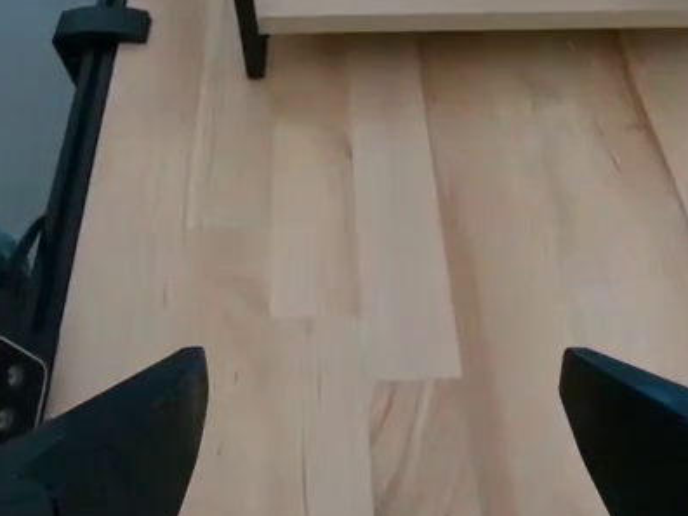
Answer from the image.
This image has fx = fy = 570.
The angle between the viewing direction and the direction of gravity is 29 degrees.
